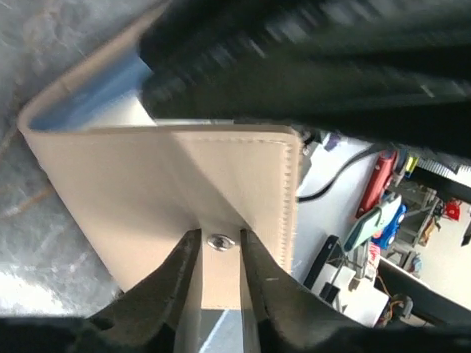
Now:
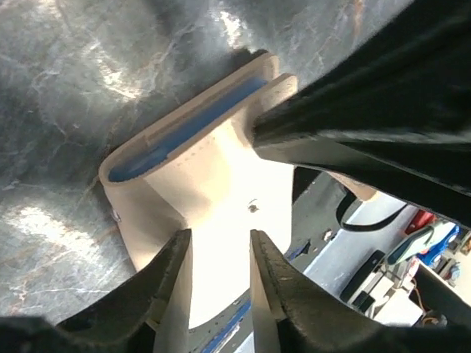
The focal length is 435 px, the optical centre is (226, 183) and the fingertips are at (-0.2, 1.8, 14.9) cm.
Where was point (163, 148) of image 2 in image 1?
[86, 92]
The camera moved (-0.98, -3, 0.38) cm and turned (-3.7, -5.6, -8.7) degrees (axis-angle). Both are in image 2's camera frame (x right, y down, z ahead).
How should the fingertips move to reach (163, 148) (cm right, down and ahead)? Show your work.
Match in image 1: (86, 92)
Lens distortion: small
With the camera's turn undone = (86, 92) rotated by (3.7, 5.6, 8.7) degrees = (147, 48)
Disparity in y = 48 - 148 = -100 px
Pixels from centre = 48 - 183 = -135 px
Depth = (focal length * move down - pixels from centre * move ahead) / disparity = (435 * (-3) - (-135) * 0.38) / (-100) = (-1305 - (-51.3)) / (-100) = -1253.7 / (-100) = 12.5 cm
Right of the camera = (x - centre x) * depth / focal length = (163 - 226) * 12.5 / 435 = -1.8 cm
Down from the camera = (y - centre y) * depth / focal length = (148 - 183) * 12.5 / 435 = -1.0 cm
Offset = (right, down, depth) - fingertips = (-1.8, -1.0, 12.5) - (-0.2, 1.8, 14.9) = (-1.6, -2.8, -2.4) cm
Would the fingertips close on that exact spot? no
